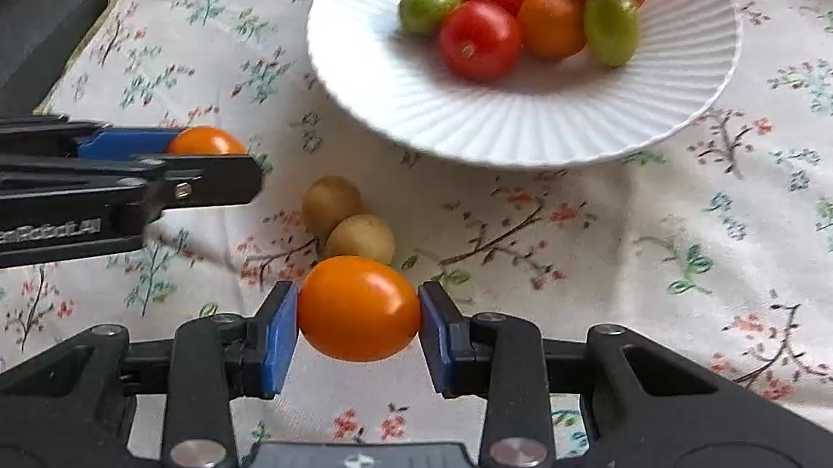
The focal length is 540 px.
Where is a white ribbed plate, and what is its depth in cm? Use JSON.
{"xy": [570, 113], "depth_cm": 21.7}
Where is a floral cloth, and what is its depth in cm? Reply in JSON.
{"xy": [776, 241], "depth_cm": 17.4}
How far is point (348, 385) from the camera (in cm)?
19.1
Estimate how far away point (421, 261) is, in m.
0.216
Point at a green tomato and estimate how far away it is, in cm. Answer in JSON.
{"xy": [610, 11], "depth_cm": 21.8}
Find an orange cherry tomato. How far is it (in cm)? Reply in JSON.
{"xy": [355, 306], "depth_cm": 12.9}
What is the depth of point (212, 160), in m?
0.178
